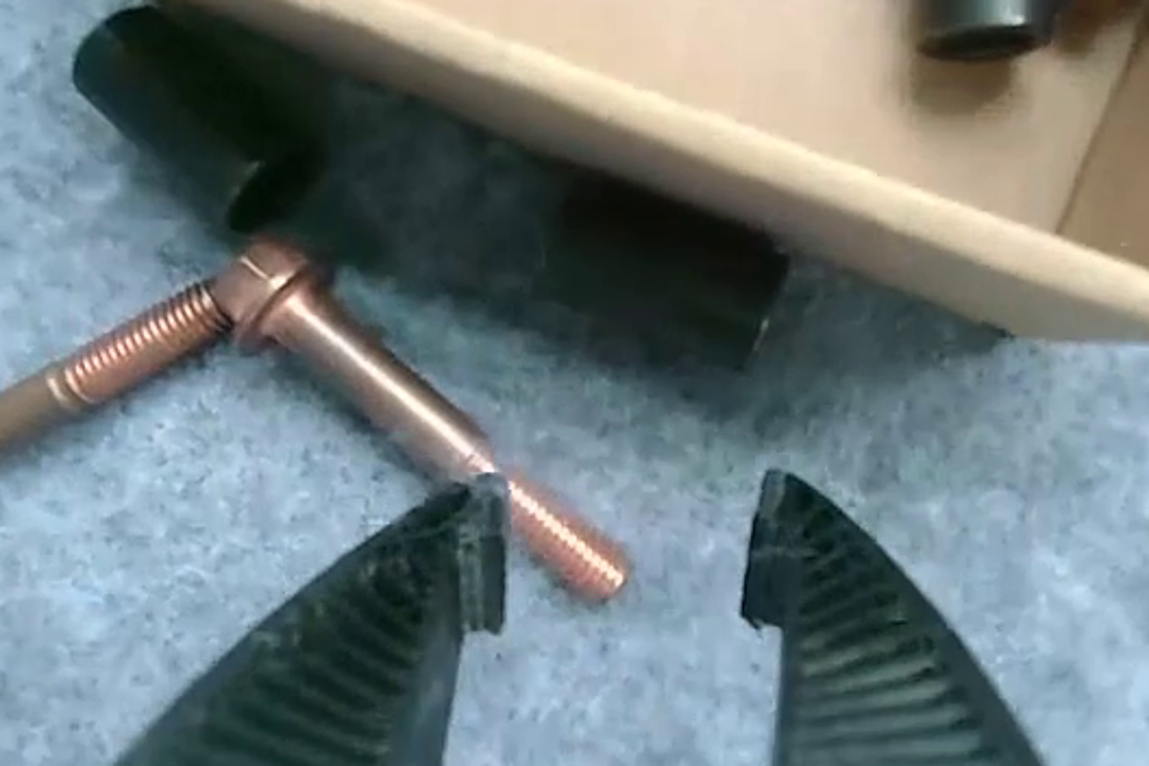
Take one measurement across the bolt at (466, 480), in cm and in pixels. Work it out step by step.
Real span ≈ 7.3 cm
Edge pixels: (233, 264), (595, 600)
Span in pixels = √((595 − 233)² + (600 − 264)²) = 494 px
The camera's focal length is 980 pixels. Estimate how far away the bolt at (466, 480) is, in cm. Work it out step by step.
Depth = focal length × real span ÷ span in pixels = 980 × 7.3 ÷ 494 = 14.5 cm
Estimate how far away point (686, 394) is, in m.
0.152
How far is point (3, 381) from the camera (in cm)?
16.5
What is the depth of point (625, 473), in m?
0.153
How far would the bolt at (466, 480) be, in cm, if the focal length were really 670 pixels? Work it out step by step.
Depth = focal length × real span ÷ span in pixels = 670 × 7.3 ÷ 494 = 9.9 cm
